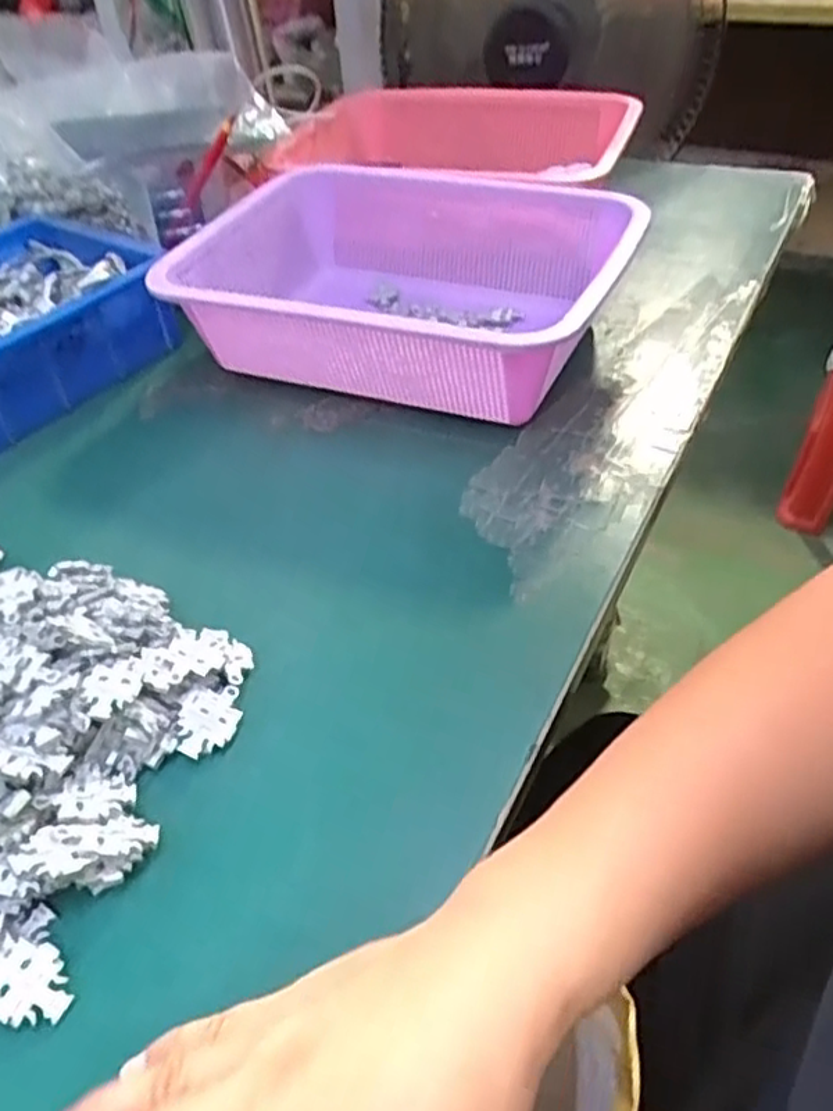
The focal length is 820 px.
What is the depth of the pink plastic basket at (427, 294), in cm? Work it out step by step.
Edges: (150, 268), (591, 320)
True size ≈ 31.5 cm
Apparent size = √((591 - 150)² + (320 - 268)²) = 444 px
Depth = focal length × true size / apparent size = 820 × 31.5 / 444 = 58.2 cm
